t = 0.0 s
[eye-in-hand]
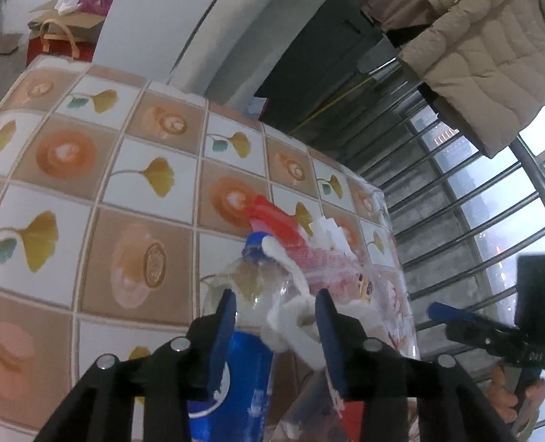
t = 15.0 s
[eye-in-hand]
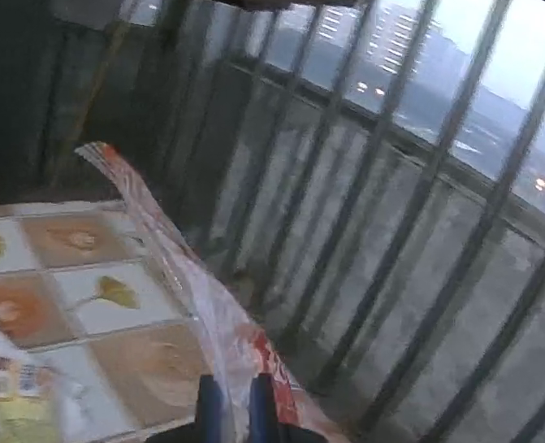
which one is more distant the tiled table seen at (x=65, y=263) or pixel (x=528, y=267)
pixel (x=528, y=267)
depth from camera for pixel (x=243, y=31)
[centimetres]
approximately 142.4 centimeters
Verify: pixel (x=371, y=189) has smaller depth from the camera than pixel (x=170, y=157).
yes
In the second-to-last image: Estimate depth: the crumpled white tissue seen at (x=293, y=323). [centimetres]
approximately 16.2 centimeters
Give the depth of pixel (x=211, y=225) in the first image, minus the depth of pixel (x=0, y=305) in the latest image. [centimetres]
-10.7 centimeters
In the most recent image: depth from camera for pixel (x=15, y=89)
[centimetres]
approximately 90.3 centimeters
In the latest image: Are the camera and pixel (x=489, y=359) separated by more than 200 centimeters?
no
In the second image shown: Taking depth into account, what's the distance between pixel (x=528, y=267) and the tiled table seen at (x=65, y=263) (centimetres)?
approximately 82.1 centimeters
